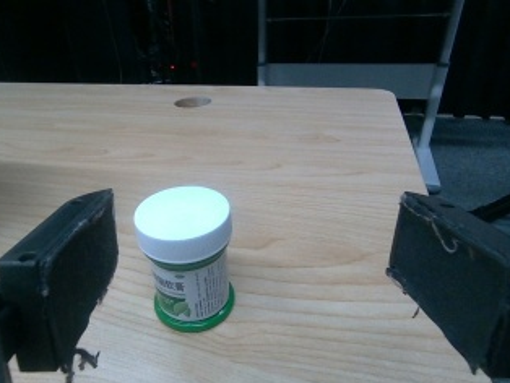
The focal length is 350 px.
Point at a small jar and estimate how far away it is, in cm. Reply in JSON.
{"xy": [182, 218], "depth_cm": 14.3}
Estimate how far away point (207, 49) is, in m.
2.017
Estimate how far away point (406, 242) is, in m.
0.088
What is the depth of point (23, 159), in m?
0.342
